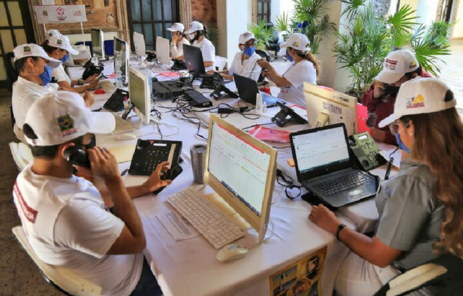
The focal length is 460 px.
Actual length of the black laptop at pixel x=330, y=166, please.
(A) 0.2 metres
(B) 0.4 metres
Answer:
(B)
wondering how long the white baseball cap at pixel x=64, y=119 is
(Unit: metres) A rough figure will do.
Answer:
0.3 metres
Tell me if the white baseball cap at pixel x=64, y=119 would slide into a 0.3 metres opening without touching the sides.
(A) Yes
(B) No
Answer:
(A)
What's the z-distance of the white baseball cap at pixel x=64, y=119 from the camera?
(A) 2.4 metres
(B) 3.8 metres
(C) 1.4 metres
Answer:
(C)
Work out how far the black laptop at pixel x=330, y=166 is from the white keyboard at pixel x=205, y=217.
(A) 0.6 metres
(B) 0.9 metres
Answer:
(A)
